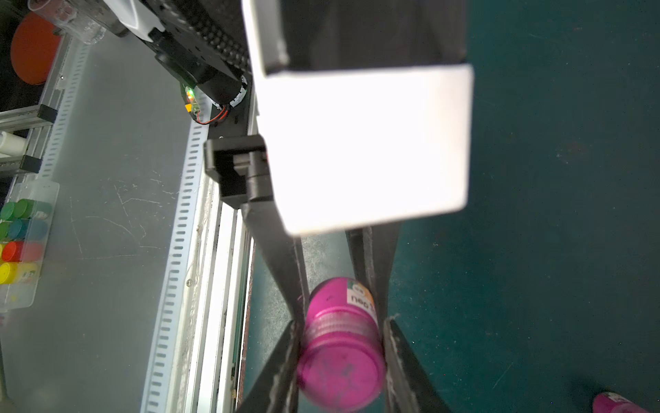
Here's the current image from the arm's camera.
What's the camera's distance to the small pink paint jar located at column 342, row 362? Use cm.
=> 8.1 cm
